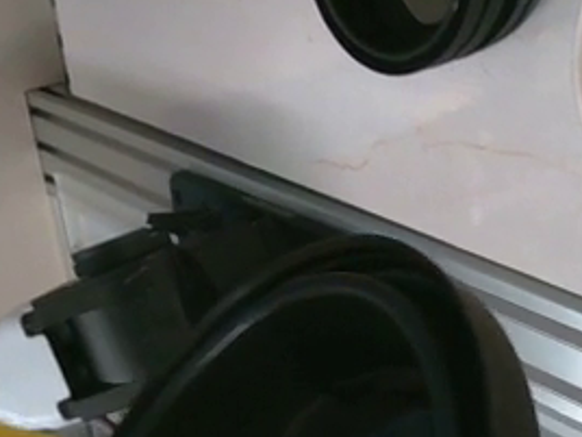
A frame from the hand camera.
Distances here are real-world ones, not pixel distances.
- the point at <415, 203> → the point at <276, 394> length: 29 centimetres
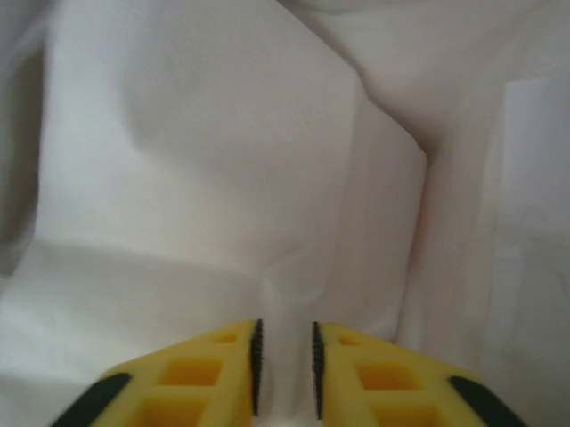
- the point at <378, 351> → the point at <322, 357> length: 1 centimetre
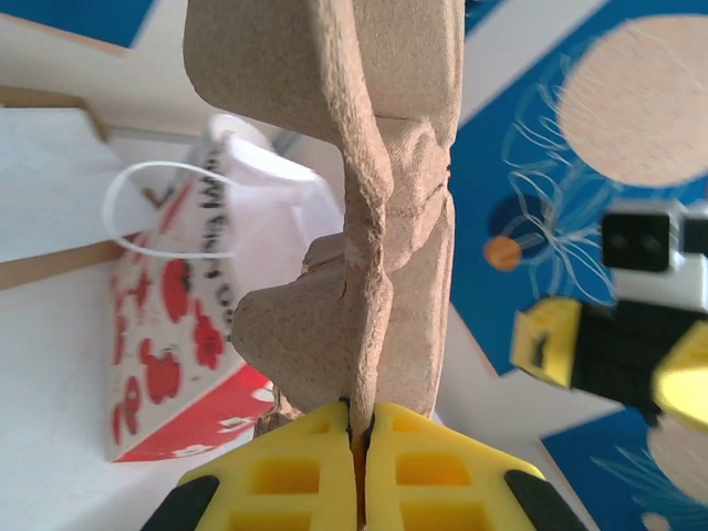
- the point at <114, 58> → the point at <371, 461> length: 66 centimetres
